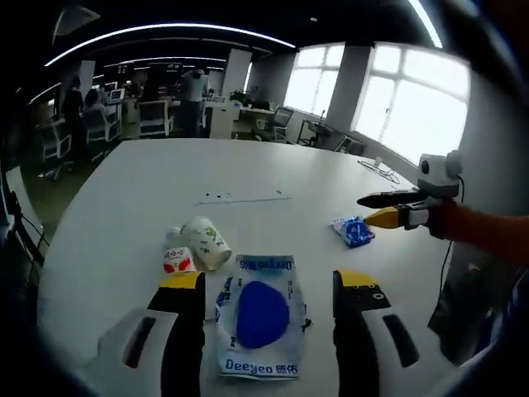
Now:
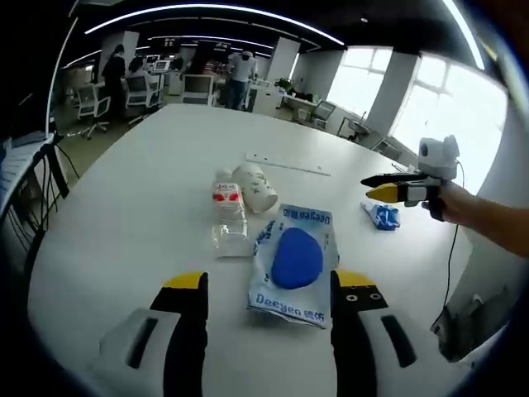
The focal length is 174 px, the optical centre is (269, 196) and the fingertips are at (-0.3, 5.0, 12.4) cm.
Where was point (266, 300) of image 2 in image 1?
[236, 364]
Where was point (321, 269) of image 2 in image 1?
[289, 320]
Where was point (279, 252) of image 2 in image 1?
[242, 312]
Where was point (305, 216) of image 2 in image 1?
[264, 265]
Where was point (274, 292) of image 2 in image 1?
[243, 354]
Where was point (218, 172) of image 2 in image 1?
[168, 231]
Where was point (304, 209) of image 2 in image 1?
[262, 257]
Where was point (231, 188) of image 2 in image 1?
[179, 254]
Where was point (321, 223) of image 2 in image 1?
[283, 270]
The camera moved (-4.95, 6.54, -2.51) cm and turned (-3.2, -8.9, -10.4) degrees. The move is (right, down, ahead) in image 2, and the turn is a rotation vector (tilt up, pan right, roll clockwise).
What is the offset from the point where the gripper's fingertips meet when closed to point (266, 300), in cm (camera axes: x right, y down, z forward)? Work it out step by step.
In image 1: (236, 364)
Lens distortion: too large to triangulate
Estimated depth ~ 17.6 cm
Right of the camera ~ -0.3 cm
Down from the camera ~ 11.9 cm
Offset = (right, down, depth) - fingertips = (-0.3, 11.9, 17.6) - (-0.3, 5.0, 12.4) = (0.0, 6.9, 5.2) cm
Between the fingers? no
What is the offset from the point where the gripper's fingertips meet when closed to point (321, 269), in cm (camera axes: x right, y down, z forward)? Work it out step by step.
In image 1: (289, 320)
Lens distortion: too large to triangulate
Estimated depth ~ 23.4 cm
Right of the camera ~ 7.8 cm
Down from the camera ~ 10.7 cm
Offset = (right, down, depth) - fingertips = (7.8, 10.7, 23.4) - (-0.3, 5.0, 12.4) = (8.1, 5.7, 11.0) cm
Between the fingers? no
